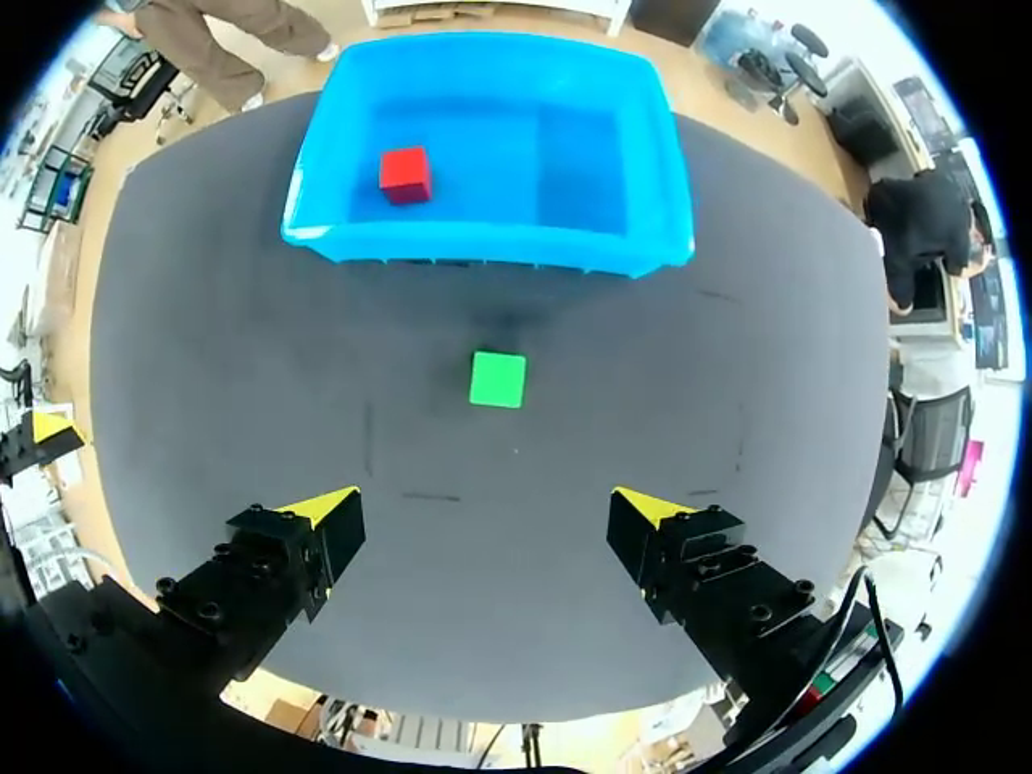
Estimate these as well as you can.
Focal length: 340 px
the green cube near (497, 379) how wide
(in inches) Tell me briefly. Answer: The span of the green cube near (497, 379) from edge to edge is 1.2 inches.
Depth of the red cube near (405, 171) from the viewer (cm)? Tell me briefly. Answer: The red cube near (405, 171) sits 18.4 centimetres from the camera.
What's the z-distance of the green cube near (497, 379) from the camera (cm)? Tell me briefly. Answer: The estimated depth of the green cube near (497, 379) from the camera is 19.7 centimetres.
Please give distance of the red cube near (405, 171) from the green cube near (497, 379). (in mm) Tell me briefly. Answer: The distance from the red cube near (405, 171) to the green cube near (497, 379) is 145 millimetres.
